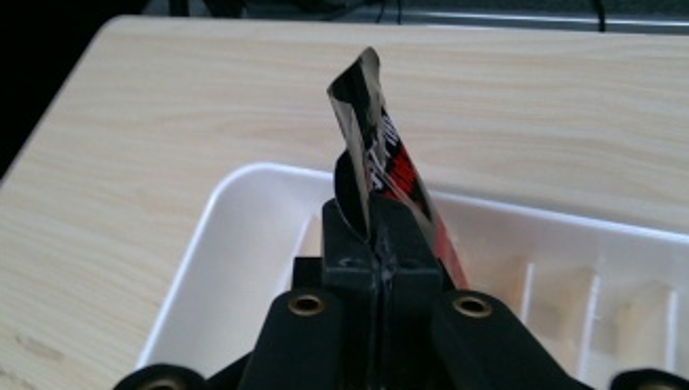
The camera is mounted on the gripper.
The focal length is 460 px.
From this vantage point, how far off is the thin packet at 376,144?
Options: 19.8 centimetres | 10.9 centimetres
10.9 centimetres
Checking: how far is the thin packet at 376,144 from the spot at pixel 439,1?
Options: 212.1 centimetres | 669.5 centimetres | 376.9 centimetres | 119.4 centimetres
119.4 centimetres
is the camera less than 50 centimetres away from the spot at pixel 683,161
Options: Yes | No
Yes
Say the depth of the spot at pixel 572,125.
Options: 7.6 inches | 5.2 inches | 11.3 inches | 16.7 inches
11.3 inches
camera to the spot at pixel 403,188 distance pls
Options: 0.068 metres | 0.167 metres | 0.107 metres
0.107 metres
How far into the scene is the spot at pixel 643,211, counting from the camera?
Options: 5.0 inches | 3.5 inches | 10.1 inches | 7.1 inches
10.1 inches
